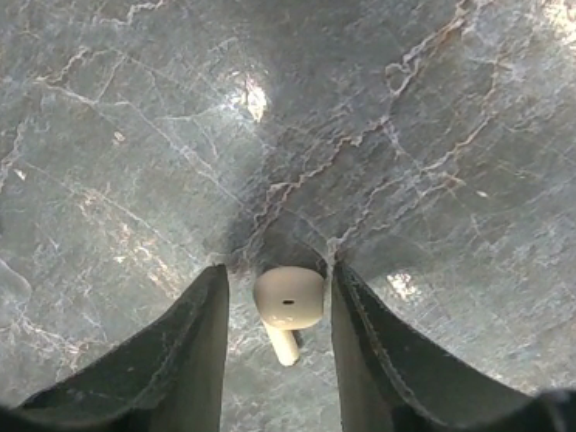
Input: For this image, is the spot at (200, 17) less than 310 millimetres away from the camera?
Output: Yes.
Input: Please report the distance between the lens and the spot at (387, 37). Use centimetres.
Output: Roughly 12.2 centimetres.
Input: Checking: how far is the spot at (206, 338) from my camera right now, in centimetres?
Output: Roughly 10.6 centimetres.
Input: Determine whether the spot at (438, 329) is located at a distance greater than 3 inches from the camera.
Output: Yes.
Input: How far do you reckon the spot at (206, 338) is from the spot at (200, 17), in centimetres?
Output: Roughly 6.6 centimetres.
